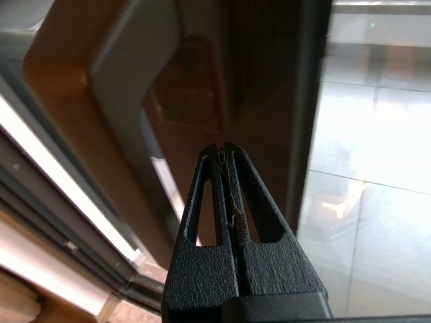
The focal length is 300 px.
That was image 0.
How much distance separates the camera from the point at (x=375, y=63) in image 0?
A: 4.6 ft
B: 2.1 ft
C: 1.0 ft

A: 4.6 ft

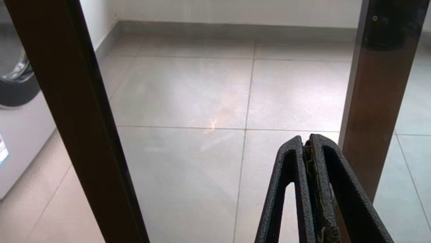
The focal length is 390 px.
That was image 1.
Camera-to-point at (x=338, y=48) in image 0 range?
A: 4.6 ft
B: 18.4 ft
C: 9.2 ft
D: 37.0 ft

A: 4.6 ft

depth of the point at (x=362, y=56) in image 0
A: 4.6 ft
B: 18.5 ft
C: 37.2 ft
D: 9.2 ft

A: 4.6 ft

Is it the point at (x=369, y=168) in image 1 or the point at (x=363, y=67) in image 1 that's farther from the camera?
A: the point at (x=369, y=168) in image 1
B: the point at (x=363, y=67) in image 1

A: the point at (x=369, y=168) in image 1

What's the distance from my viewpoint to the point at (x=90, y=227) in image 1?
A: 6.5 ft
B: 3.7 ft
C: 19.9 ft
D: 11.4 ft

B: 3.7 ft

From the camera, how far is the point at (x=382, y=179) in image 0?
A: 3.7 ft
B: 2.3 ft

A: 3.7 ft

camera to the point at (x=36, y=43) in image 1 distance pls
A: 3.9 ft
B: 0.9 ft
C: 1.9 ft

C: 1.9 ft

